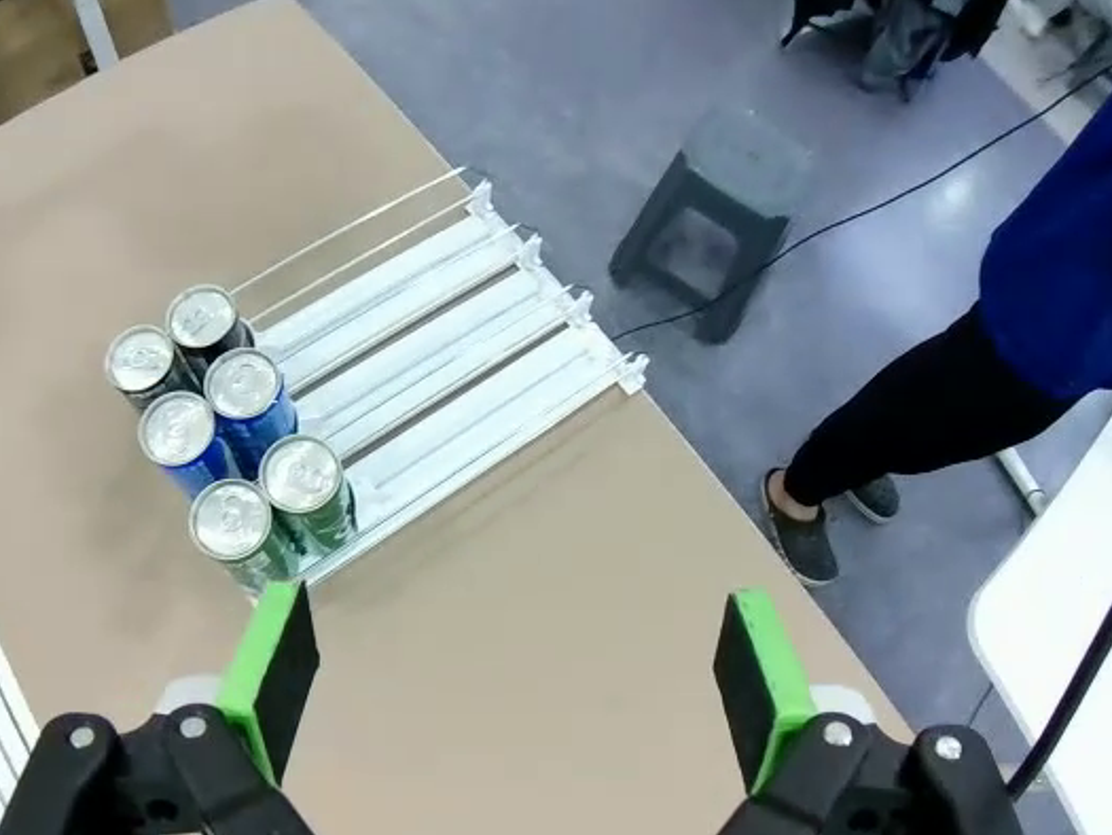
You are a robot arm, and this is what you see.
Using the usual image convention with the origin at the top-left corner, which has a greater row index: the black can at (x=204, y=325) or the green can at (x=308, y=490)? the green can
For someone standing behind the camera and looking the same way, is the green can at (x=308, y=490) to their left or right? left
